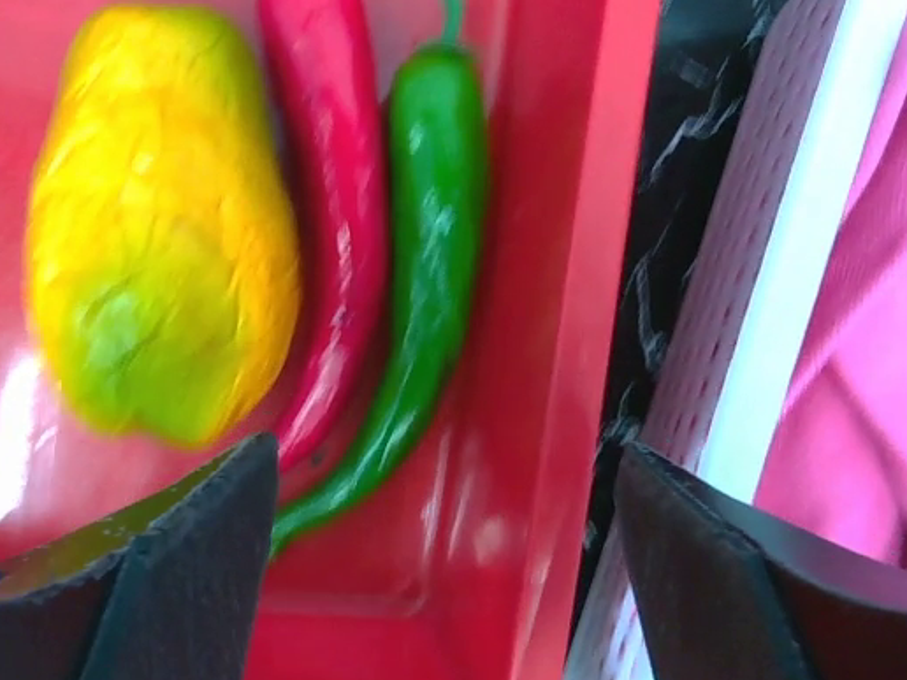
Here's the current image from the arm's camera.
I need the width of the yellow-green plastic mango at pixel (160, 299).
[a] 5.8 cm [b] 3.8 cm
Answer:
a
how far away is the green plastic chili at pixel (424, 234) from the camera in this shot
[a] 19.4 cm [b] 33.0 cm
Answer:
a
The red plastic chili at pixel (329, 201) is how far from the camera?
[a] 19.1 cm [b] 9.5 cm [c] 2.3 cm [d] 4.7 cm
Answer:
a
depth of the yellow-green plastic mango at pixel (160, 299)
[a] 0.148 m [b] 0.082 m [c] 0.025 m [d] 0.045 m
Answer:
a
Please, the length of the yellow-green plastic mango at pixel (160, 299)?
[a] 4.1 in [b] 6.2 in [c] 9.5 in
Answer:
a
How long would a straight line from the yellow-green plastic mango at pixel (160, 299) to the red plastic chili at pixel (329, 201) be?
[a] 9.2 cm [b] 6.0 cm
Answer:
b
